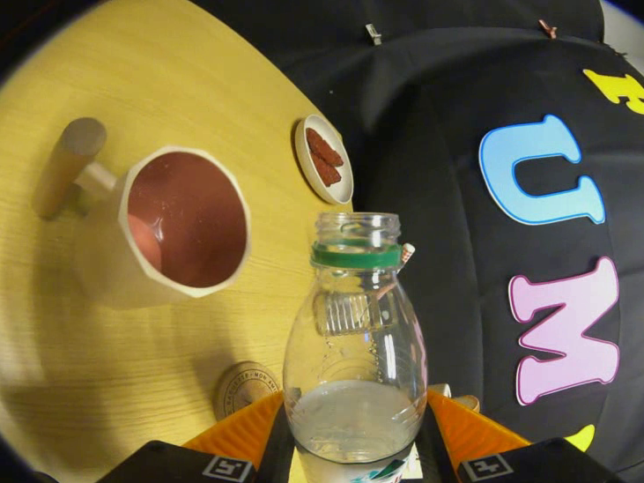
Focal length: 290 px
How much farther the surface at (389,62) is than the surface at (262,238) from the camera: 14.6 inches.
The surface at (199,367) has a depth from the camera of 8.0 inches.
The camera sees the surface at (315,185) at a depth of 19.5 inches.
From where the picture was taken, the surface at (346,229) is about 3.6 inches away.
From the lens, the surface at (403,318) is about 3.6 inches away.
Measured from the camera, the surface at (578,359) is 15.4 inches away.
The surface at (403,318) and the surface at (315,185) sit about 16.9 inches from each other.
